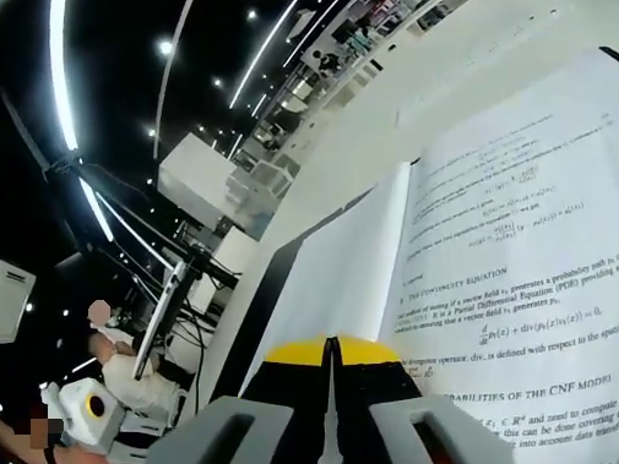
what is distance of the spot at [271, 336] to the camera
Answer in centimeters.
24 centimeters
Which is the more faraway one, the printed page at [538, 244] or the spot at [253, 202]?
the spot at [253, 202]
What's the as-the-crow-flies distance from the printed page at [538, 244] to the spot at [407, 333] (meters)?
0.07 meters
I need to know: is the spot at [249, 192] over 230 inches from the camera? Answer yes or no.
no
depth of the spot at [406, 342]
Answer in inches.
4 inches
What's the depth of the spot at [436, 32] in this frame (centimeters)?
46 centimeters
